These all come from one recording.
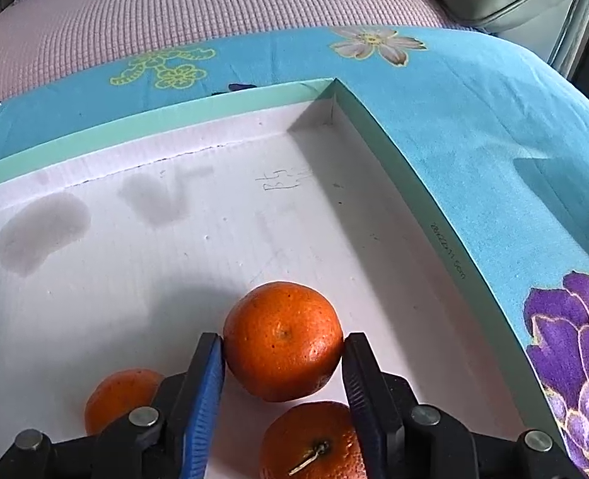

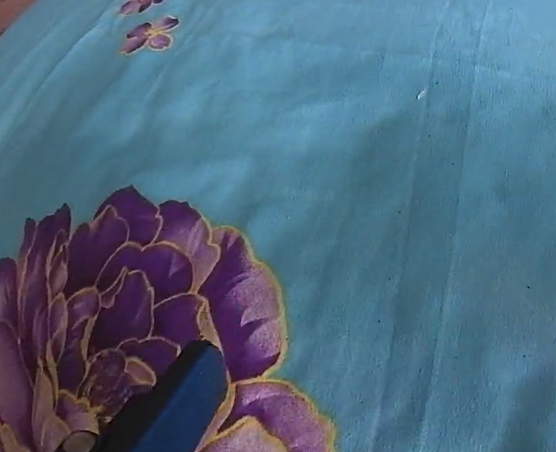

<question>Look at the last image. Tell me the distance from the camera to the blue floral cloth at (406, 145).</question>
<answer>19.1 centimeters, roughly.</answer>
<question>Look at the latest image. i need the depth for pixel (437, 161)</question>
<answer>Its depth is about 18.3 centimeters.</answer>
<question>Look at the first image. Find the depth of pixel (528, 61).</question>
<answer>About 29.3 centimeters.</answer>
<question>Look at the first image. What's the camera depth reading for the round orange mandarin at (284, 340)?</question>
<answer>Roughly 9.8 centimeters.</answer>
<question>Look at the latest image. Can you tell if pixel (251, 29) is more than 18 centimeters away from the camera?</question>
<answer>Yes</answer>
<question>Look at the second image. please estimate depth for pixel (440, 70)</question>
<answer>Roughly 21.3 centimeters.</answer>
